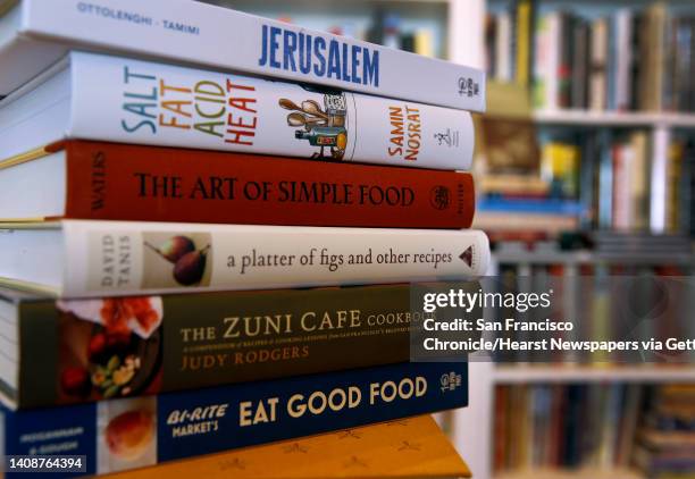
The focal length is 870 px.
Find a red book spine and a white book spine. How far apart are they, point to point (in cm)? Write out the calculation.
Red book spine: pixel (258, 188), depth ≈ 51.5 cm
White book spine: pixel (257, 258), depth ≈ 50.7 cm
Gap in the image plane ≈ 4.1 cm
Depth gap = 51.5 − 50.7 = 0.8 cm
Total distance = √(gap in the image plane² + depth gap²) = √(4.1² + 0.8²) = 4.2 cm
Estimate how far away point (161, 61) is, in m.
0.488
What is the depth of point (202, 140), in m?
0.497
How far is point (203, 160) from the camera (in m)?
0.498
